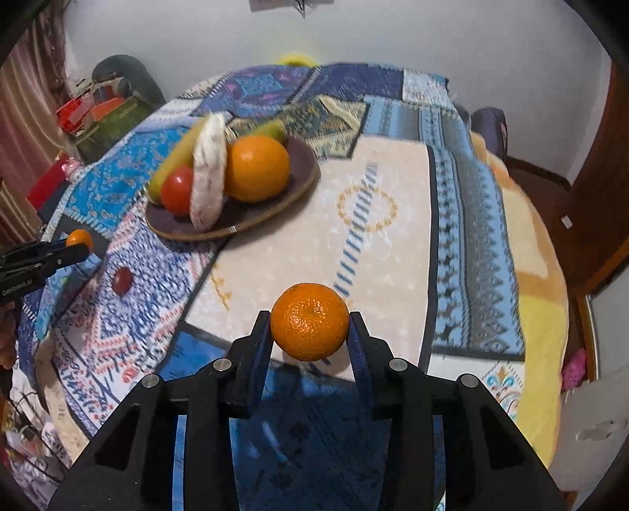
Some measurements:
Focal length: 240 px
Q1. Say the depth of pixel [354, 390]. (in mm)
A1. The camera is 133 mm from pixel [354, 390].

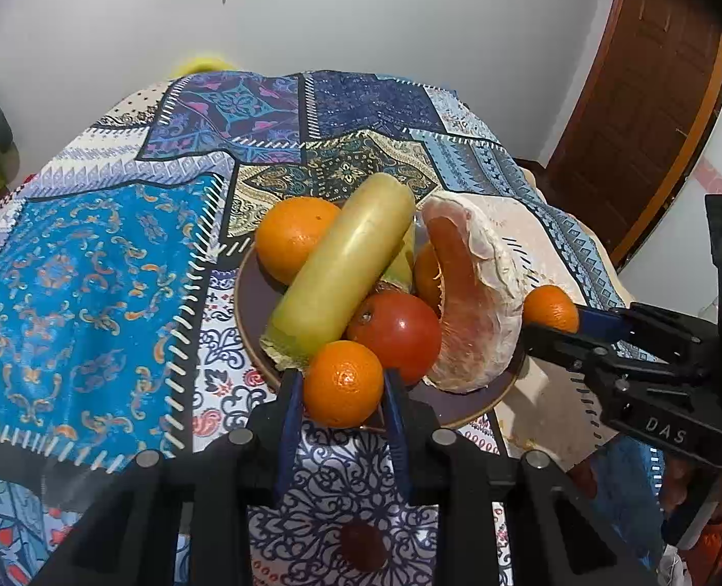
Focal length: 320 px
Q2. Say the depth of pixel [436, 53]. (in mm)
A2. The camera is 1087 mm from pixel [436, 53].

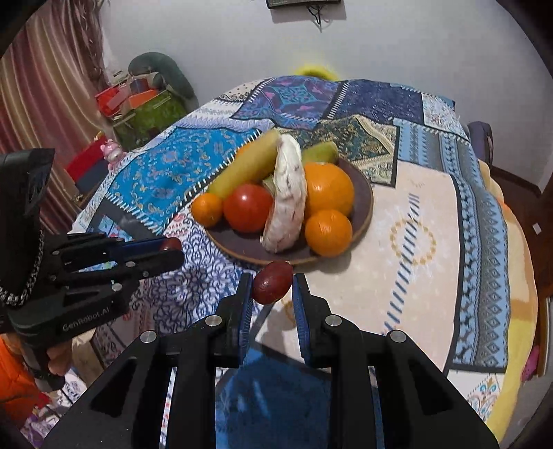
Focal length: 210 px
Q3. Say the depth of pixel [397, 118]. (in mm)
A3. The camera is 327 mm from pixel [397, 118].

